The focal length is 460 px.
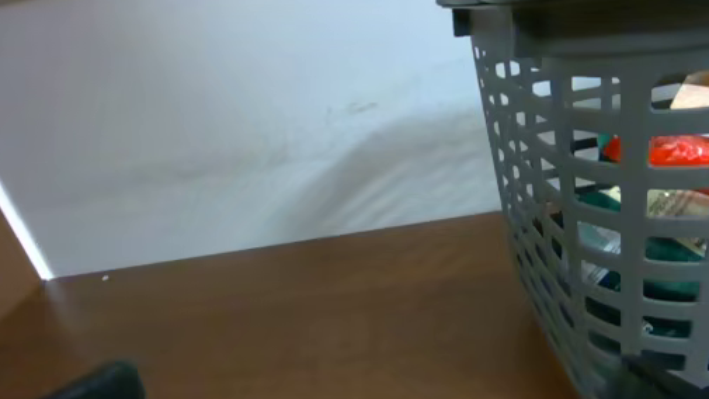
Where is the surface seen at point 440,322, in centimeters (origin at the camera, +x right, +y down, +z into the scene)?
(8.2, 11.7, 42.5)

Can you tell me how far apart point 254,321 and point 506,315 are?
0.865ft

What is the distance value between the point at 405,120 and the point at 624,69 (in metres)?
0.433

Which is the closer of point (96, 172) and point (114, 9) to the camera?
point (114, 9)

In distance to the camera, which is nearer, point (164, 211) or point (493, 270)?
point (493, 270)

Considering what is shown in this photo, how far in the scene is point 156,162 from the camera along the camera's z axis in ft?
2.080

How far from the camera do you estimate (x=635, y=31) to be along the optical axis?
0.479 feet

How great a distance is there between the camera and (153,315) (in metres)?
0.552

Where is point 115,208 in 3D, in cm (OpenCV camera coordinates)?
(-33.5, 1.4, 66.5)

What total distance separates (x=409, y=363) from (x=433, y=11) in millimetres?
390

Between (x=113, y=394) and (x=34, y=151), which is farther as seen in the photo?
(x=34, y=151)

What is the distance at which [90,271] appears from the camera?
711 mm

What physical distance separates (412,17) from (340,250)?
301 millimetres

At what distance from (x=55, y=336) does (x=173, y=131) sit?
0.284 meters

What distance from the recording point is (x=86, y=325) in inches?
22.12

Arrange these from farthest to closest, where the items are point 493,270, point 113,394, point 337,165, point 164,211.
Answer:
1. point 164,211
2. point 337,165
3. point 493,270
4. point 113,394

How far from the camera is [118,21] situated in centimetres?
56.9

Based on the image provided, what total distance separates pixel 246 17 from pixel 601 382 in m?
0.517

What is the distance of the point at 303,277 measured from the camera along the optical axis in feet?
1.831

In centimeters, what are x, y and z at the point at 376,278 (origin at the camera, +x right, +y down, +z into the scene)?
(2.7, 9.2, 52.2)

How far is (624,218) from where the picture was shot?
0.183 metres

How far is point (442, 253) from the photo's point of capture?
542 millimetres

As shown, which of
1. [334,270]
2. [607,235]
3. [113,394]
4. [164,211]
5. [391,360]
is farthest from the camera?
[164,211]
